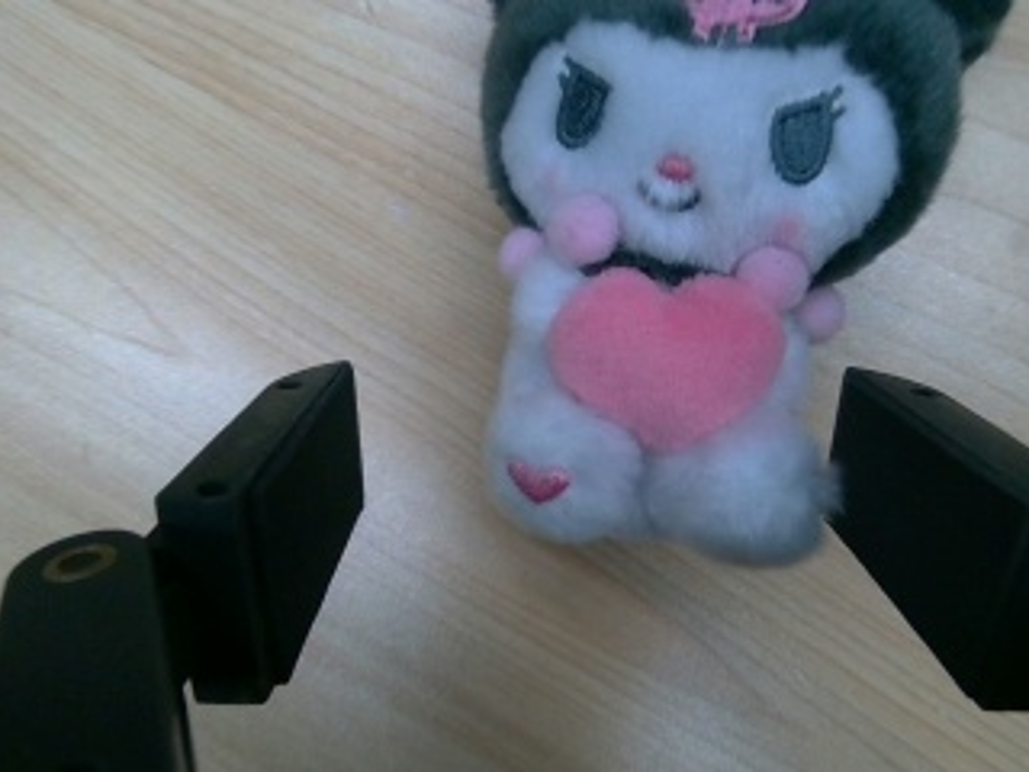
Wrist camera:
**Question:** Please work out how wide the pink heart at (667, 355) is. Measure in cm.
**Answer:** 2.6 cm

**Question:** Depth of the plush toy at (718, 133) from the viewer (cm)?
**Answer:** 9.5 cm

